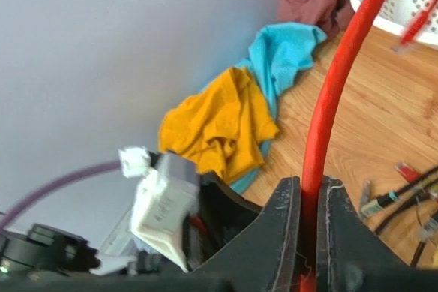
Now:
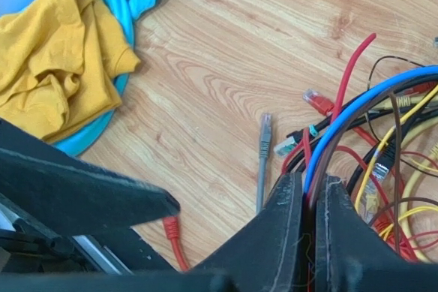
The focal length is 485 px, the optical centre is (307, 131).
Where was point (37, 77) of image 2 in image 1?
[208, 141]
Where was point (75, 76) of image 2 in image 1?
[232, 141]
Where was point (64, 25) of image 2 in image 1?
[227, 103]
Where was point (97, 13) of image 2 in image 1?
[251, 92]
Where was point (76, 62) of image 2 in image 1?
[234, 131]
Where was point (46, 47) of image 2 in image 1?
[215, 120]
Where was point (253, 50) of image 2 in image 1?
[362, 125]
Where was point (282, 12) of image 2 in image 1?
[386, 93]
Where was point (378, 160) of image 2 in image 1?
out of view
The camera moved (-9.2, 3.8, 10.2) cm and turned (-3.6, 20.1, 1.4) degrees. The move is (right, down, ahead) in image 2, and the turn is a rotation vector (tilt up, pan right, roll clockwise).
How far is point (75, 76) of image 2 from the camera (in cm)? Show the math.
Match in image 1: (232, 141)
Lens distortion: small
Corrected for the turn = (232, 141) rotated by (3.6, -20.1, -1.4) degrees = (39, 114)
Shift in y = 114 - 76 = 38 px
Pixels from centre = 114 - 131 = -17 px
Depth = (focal length * move down - pixels from centre * move ahead) / shift = (485 * 3.8 - (-17) * 10.2) / 38 = (1843 - (-173.4)) / 38 = 2016.4 / 38 = 53.1 cm
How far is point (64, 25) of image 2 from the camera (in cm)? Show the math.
Match in image 1: (227, 103)
Lens distortion: small
Corrected for the turn = (227, 103) rotated by (3.6, -20.1, -1.4) degrees = (31, 71)
Shift in y = 71 - 25 = 46 px
Pixels from centre = 71 - 131 = -60 px
Depth = (focal length * move down - pixels from centre * move ahead) / shift = (485 * 3.8 - (-60) * 10.2) / 46 = (1843 - (-612)) / 46 = 2455 / 46 = 53.4 cm
